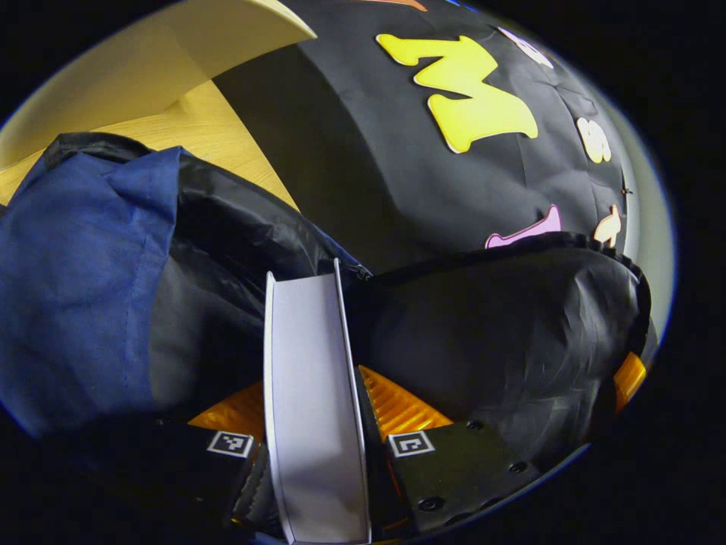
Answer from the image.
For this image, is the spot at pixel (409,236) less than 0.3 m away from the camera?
No
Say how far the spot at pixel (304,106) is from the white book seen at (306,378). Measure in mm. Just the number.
440
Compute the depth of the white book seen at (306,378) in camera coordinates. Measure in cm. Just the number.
9.4
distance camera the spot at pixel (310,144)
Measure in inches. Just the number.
14.3
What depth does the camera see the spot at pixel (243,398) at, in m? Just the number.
0.091
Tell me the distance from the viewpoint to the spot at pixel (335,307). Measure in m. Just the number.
0.117
